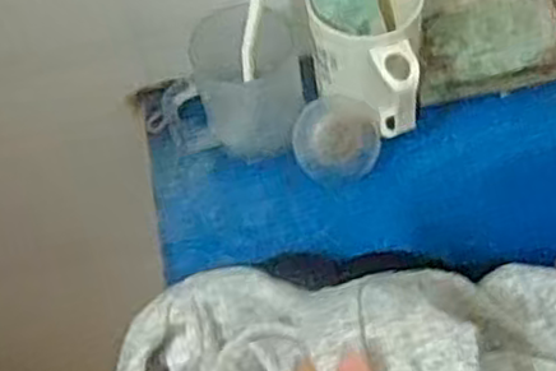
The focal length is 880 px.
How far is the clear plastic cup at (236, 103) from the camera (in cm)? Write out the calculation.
Endpoints: (241, 3), (239, 158)
Physical size ~ 11.2 cm
Size in the image = sqrt((241 - 239)**2 + (158 - 3)**2) = 155 px
Distance = focal length * physical size / size in the image = 880 * 11.2 / 155 = 63.6 cm
